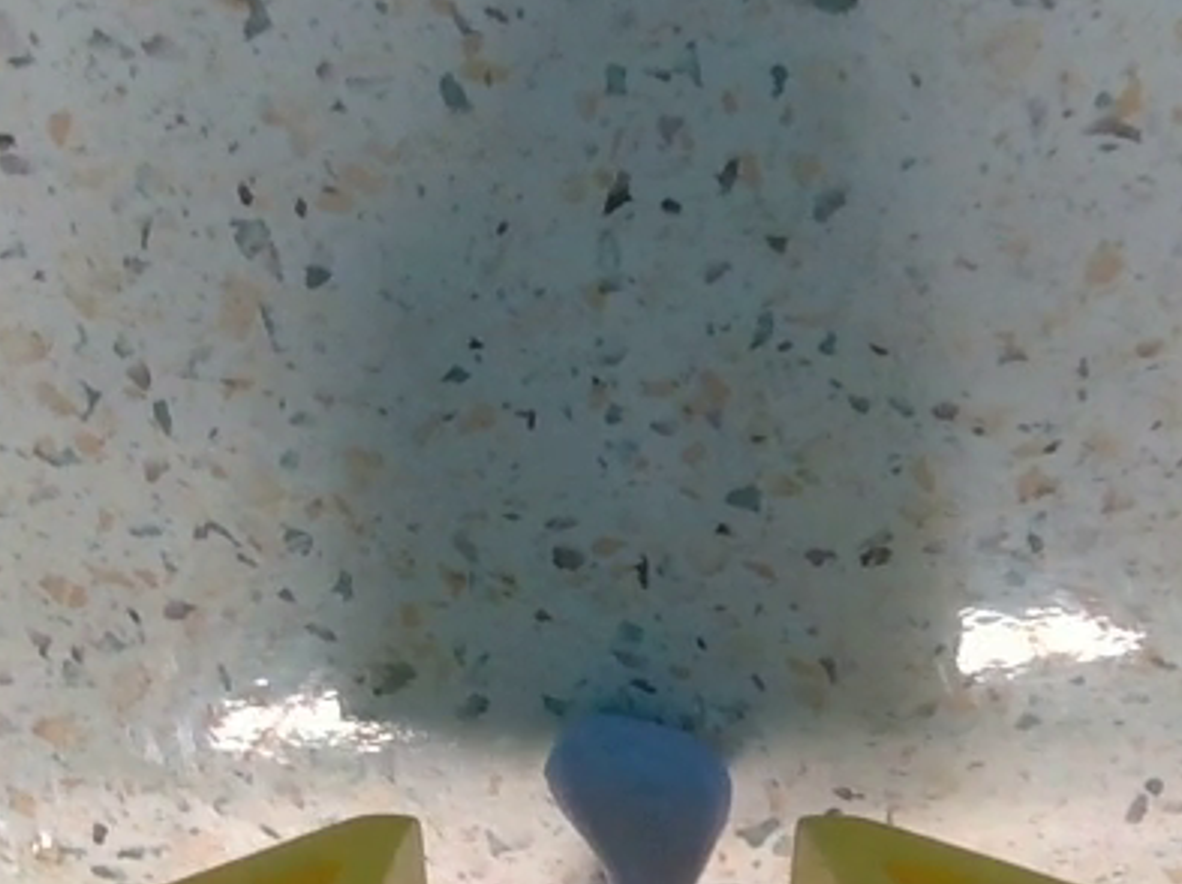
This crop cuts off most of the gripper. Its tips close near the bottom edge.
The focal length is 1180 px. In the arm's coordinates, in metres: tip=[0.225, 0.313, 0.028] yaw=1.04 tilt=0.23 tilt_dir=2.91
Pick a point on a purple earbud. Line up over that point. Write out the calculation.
Purple earbud: at (639, 804)
Going straight down, the gripper lands at: (616, 796)
Gap right in the picture: about 0.002 m
Gap up in the picture: about -0.001 m
Picture right, in the arm's axes = (cos(yaw), sin(yaw)) = (cos(1.04), sin(1.04)) = (0.506, 0.862)
Picture up, in the arm's axes = (-sin(yaw), cos(yaw)) = (-0.862, 0.506)
Move = gap right * picture right + gap up * picture up = 0.002 * (0.506, 0.862) + (-0.001) * (-0.862, 0.506) = (0.002, 0.001) m
New position = tip + move = (0.225, 0.313) + (0.002, 0.001) = (0.227, 0.314) m
Length of the move = sqrt(0.002^2 + 0.001^2) = 0.002 m
Lined up before the move (within 0.02 m)? 0.002 < 0.02, so yes
